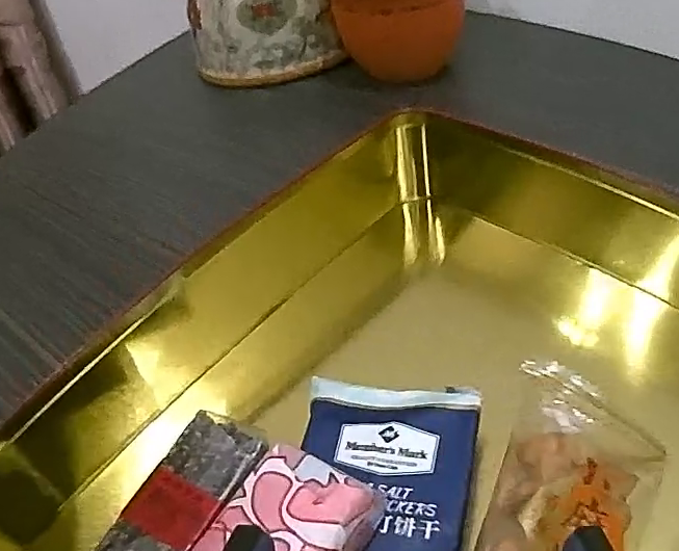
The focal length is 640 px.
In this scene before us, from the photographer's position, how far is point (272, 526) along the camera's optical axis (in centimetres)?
14.2

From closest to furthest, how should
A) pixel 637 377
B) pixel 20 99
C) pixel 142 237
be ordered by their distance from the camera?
pixel 637 377, pixel 142 237, pixel 20 99

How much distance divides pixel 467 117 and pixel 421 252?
11.6 centimetres

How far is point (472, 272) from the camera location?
0.805ft

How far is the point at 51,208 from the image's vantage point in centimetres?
35.3

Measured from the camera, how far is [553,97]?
0.342 meters

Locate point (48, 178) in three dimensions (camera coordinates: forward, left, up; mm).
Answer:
(382, 187, 67)

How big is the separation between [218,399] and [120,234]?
133 mm

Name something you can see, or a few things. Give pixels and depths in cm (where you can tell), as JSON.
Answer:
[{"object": "gold tray", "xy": [523, 211], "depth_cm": 24.6}, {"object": "pink packet", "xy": [294, 532], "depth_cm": 14.0}, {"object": "red band", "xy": [174, 513]}, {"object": "orange lidded cup", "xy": [393, 8], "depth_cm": 33.0}, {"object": "blue cracker packet", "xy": [399, 481], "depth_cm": 17.0}]

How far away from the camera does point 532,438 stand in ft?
0.540

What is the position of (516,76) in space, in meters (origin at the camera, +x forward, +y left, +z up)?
(0.366, -0.103, 0.123)

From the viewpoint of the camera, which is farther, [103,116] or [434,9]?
[103,116]

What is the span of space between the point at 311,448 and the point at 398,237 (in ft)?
0.366

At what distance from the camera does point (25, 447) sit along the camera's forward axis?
180 mm

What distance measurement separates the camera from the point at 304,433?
20.8cm

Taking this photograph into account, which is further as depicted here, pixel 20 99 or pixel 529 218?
pixel 20 99

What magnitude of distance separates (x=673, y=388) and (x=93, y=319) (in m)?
0.238

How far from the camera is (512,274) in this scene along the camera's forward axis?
24.1 centimetres
